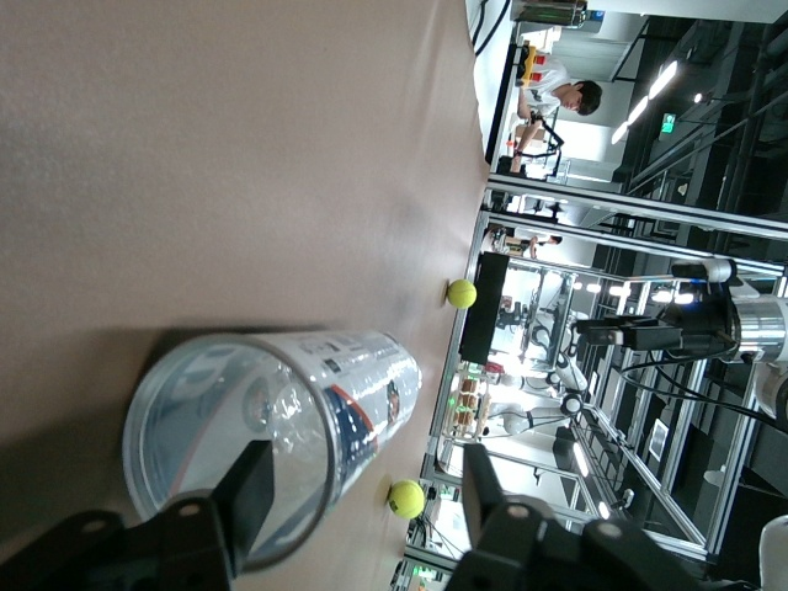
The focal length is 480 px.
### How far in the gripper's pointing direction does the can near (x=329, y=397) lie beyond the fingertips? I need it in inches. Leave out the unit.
0.7

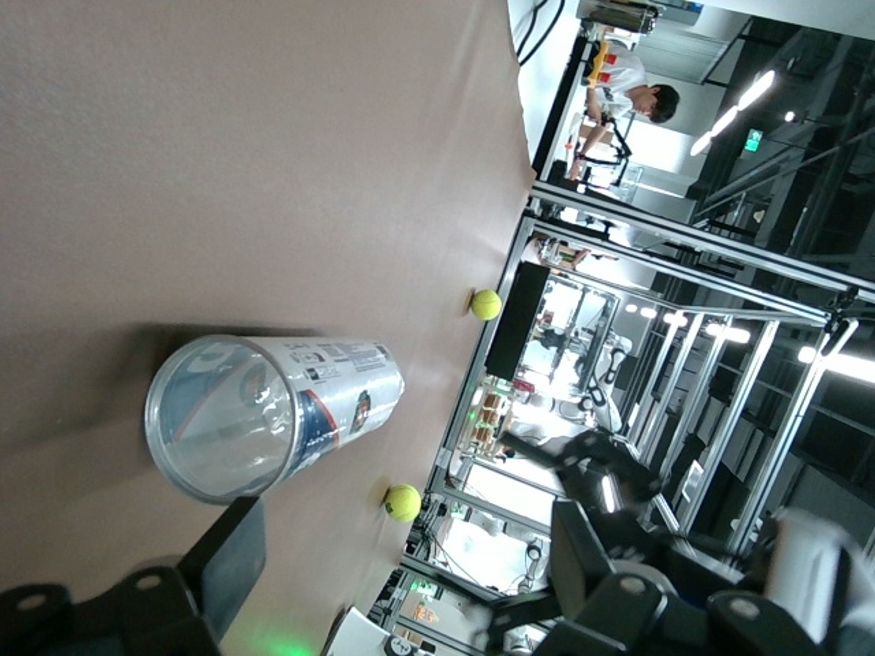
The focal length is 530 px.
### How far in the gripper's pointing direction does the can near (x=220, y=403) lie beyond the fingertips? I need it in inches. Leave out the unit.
4.4

